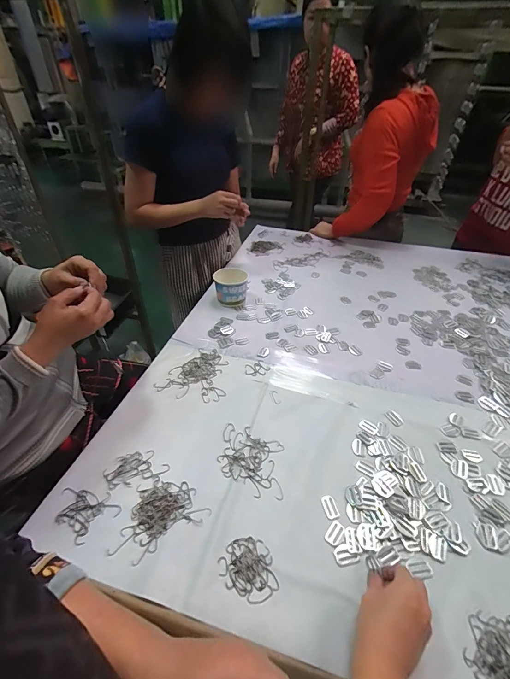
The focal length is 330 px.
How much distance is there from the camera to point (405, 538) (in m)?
0.46

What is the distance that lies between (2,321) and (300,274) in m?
0.80

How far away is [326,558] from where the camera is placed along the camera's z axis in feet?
1.46

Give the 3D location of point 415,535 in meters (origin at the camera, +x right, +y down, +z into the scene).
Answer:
(0.227, 0.279, 0.463)

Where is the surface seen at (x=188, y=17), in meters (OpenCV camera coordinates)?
(-0.153, -0.745, 0.755)

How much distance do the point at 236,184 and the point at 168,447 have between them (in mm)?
951

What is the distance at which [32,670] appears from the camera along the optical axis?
0.657ft

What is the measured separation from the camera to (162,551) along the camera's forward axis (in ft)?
1.46

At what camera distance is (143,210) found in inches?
38.15

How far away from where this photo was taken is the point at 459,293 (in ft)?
3.26

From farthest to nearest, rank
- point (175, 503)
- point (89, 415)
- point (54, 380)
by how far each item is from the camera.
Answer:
point (89, 415), point (54, 380), point (175, 503)

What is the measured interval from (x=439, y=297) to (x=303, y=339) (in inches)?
18.86

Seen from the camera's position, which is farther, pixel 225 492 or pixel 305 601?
pixel 225 492

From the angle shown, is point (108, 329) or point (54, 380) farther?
point (108, 329)

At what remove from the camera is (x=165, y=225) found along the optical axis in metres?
0.99

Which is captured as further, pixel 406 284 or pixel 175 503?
pixel 406 284

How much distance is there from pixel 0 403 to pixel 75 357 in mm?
333

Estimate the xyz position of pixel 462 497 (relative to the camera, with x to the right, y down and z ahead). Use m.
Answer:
(0.325, 0.247, 0.510)

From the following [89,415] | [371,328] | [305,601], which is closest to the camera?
[305,601]

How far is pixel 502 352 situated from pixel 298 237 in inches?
32.24

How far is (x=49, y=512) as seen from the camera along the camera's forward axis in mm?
482

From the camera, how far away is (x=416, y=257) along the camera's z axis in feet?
3.91

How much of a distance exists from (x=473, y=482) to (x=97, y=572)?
57.4 cm
